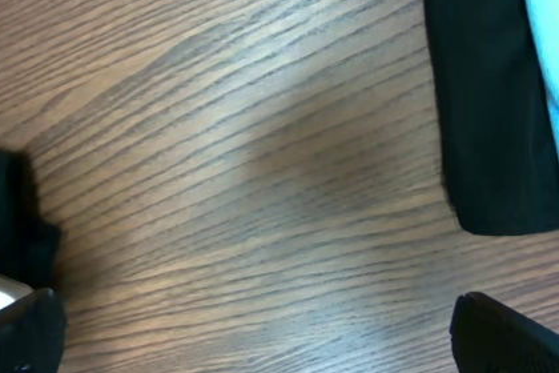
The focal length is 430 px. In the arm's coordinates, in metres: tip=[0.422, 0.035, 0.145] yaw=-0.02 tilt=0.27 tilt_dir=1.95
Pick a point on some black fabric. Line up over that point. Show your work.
Black fabric: pixel (502, 165)
Spot straight below the gripper: (287, 171)
Error right in the image ≈ 0.109 m
Error up in the image ≈ 0.009 m
Image right, in the arm's axes = (cos(yaw), sin(yaw)) = (cos(-0.02), sin(-0.02)) = (1.000, -0.020)
Image up, in the arm's axes = (-sin(yaw), cos(yaw)) = (0.020, 1.000)
Move = error right × image right + error up × image up = 0.109 × (1.000, -0.020) + 0.009 × (0.020, 1.000) = (0.109, 0.007) m
New position = tip + move = (0.422, 0.035) + (0.109, 0.007) = (0.531, 0.042) m
Length of the move = √(0.109² + 0.007²) = 0.109 m
Lined up to begin with (within 0.02 m)? 0.109 ≥ 0.02, so no
